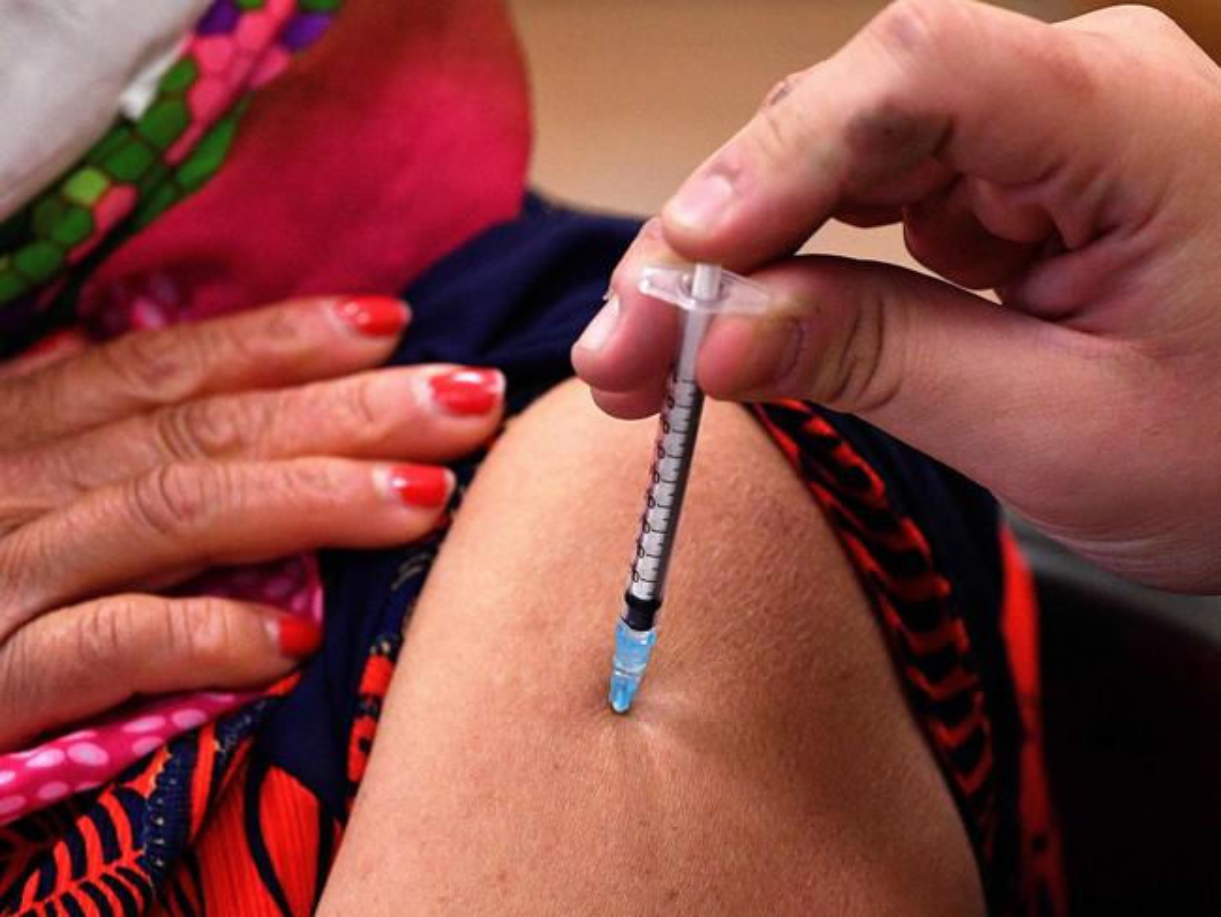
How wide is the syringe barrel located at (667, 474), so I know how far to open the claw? About 0.6 cm.
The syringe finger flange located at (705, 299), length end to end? Roughly 2.1 cm at its longest.
